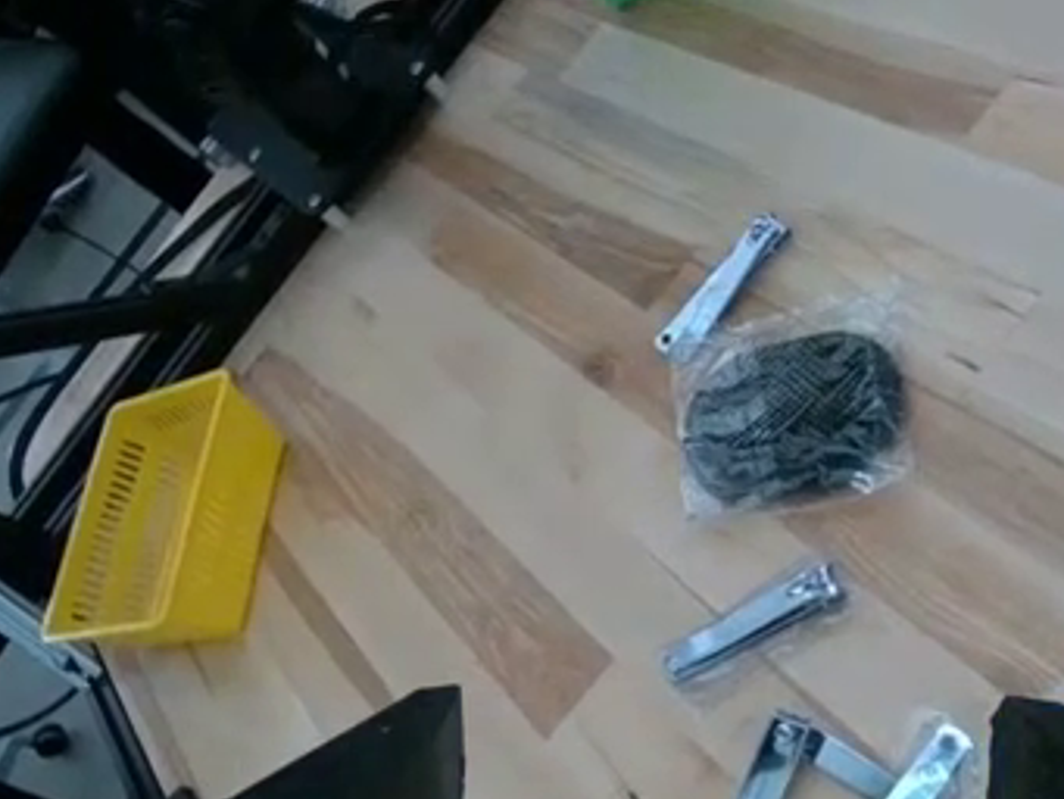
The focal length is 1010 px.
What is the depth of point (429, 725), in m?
0.093
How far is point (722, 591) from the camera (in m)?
0.413
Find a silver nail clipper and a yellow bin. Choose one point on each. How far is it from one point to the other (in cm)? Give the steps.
Silver nail clipper: pixel (688, 329), depth ≈ 46.5 cm
Yellow bin: pixel (141, 500), depth ≈ 62.8 cm
Gap across the image ≈ 33.9 cm
Depth gap = 62.8 - 46.5 = 16.3 cm
Distance = √(gap across the image² + depth gap²) = √(33.9² + 16.3²) = 37.6 cm
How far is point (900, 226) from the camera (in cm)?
43.4
